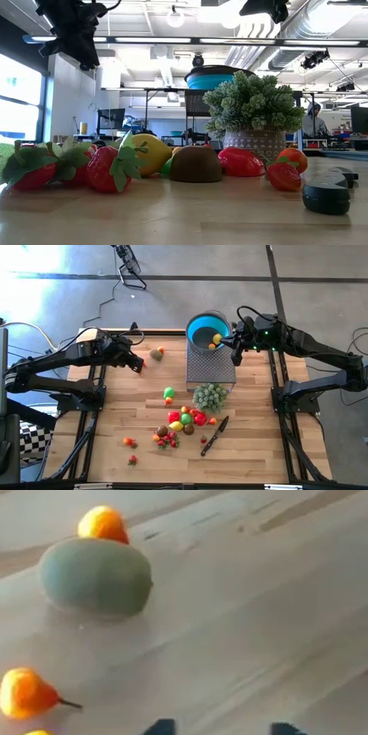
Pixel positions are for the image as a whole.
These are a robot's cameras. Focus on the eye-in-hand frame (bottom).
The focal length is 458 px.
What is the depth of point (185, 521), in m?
0.350
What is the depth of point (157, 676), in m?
0.316
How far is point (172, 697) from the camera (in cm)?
31.5
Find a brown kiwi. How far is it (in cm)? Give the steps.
Pixel: (95, 577)
Endpoints: (40, 577), (151, 577)
Span in the image = 151 - 40 = 111 px
Physical span ~ 6.8 cm
Depth = focal length * physical span / span in the image = 458 * 6.8 / 111 = 28.1 cm
